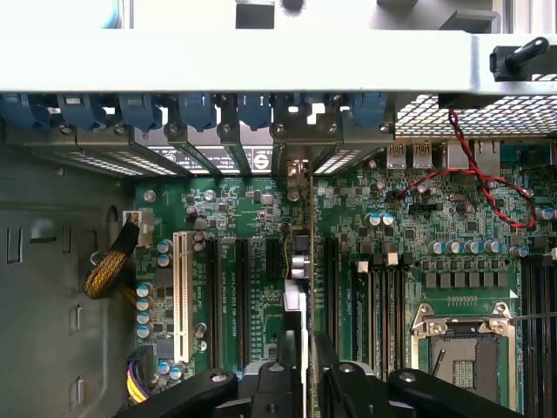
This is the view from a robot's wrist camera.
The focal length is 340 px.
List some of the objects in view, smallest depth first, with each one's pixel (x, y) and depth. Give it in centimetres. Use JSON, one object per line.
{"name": "black toggle switch", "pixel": [539, 46], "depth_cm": 8.4}
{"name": "blue plastic clip", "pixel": [24, 111], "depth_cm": 11.6}
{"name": "blue plastic clip", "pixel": [83, 111], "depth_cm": 11.7}
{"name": "blue plastic clip", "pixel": [138, 111], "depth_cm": 11.8}
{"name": "blue plastic clip", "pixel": [197, 111], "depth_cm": 11.9}
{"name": "blue plastic clip", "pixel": [367, 109], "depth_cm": 12.0}
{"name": "blue plastic clip", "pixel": [254, 110], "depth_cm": 12.1}
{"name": "black sleeved cable", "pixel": [100, 280], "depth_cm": 16.9}
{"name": "green motherboard", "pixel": [431, 279], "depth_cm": 23.7}

